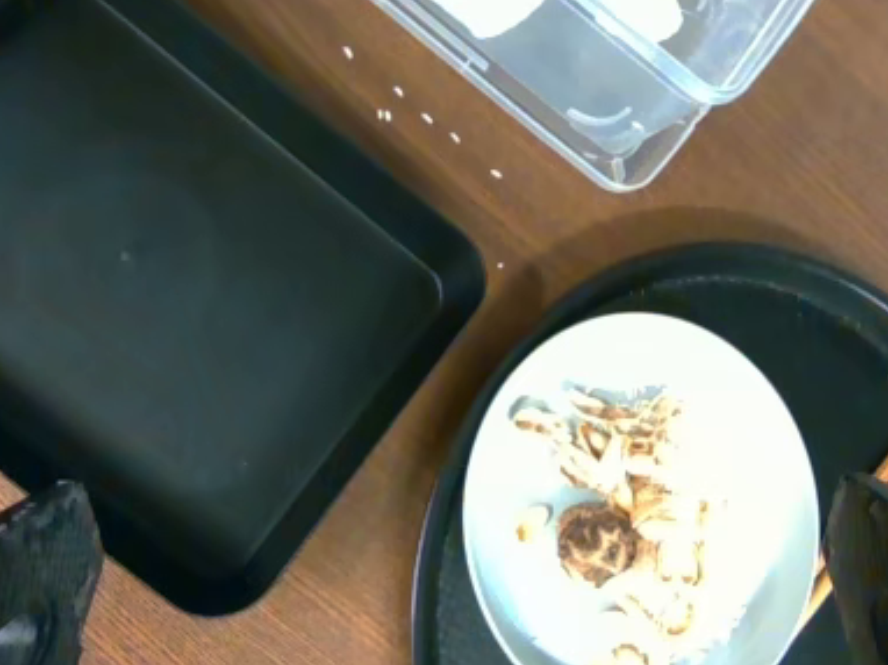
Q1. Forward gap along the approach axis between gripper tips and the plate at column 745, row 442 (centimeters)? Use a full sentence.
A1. Measured along the approach axis, the fingertips are short of the plate at column 745, row 442 by 23.0cm.

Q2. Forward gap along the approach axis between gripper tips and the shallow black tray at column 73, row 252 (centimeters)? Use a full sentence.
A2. Measured along the approach axis, the fingertips are short of the shallow black tray at column 73, row 252 by 22.3cm.

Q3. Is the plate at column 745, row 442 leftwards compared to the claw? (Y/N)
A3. N

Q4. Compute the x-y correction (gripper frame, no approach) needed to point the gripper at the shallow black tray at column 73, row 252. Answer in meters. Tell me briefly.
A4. It's 0.172m left and 0.072m down.

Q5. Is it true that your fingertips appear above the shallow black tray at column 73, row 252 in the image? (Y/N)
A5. N.

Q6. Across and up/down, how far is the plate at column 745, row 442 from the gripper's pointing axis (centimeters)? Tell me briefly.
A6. Move 14.0cm right and 18.2cm down.

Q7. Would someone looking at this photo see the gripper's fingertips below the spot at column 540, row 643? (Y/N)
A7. N.

